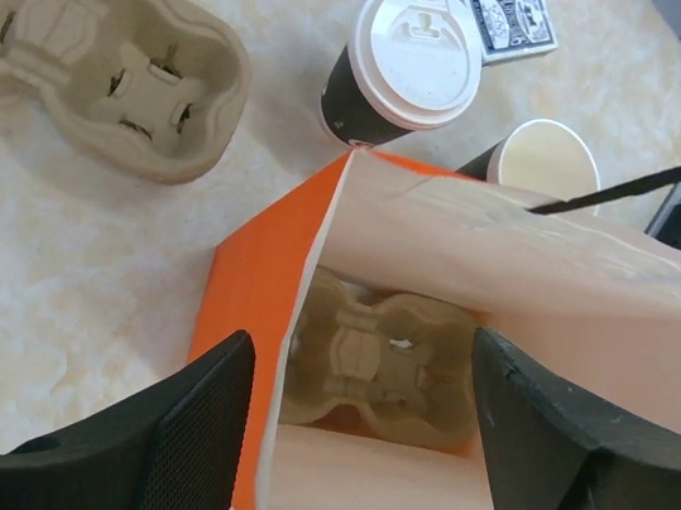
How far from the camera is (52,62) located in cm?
30.7

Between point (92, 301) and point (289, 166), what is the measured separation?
0.168 m

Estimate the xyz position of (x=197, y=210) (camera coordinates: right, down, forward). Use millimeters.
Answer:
(-101, -32, 394)

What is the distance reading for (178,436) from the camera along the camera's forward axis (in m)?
0.088

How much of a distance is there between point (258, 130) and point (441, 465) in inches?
10.79

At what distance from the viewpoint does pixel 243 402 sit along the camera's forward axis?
13.1 centimetres

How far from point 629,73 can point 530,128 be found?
0.279 metres

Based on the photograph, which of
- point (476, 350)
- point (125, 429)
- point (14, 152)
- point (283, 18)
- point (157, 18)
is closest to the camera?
point (125, 429)

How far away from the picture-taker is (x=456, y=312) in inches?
16.40

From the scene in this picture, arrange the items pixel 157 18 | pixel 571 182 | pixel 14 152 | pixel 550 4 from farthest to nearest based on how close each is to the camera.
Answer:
pixel 550 4
pixel 571 182
pixel 14 152
pixel 157 18

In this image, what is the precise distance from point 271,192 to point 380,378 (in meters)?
0.160

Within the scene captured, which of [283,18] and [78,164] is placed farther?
[283,18]

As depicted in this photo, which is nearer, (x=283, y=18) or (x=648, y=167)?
(x=283, y=18)

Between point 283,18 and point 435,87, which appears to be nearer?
point 435,87

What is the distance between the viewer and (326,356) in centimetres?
36.9

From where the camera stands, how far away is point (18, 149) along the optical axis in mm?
359

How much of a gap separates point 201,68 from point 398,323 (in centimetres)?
22.0

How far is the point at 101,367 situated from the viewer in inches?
14.23

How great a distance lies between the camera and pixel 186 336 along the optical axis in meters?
0.382

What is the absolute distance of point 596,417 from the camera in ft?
0.276

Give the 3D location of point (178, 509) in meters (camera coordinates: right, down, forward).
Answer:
(-0.026, 0.041, 0.087)

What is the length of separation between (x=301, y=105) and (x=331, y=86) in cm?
5.2

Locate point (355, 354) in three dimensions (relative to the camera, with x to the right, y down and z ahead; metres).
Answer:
(0.011, 0.069, 0.376)
